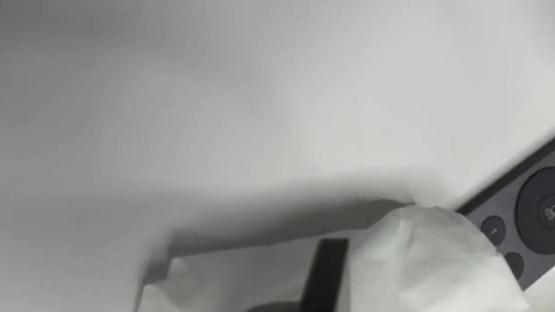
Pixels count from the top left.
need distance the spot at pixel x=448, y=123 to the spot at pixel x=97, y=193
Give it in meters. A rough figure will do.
about 0.14 meters
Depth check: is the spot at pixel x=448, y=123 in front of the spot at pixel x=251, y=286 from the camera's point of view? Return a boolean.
false
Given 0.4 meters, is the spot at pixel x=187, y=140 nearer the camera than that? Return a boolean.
true
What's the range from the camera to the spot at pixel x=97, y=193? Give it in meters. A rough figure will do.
about 0.23 meters
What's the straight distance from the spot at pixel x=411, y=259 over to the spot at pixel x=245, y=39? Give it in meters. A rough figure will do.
about 0.10 meters
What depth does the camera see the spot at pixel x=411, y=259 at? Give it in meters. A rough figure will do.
about 0.21 meters
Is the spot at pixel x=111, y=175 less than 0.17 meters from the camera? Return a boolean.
false
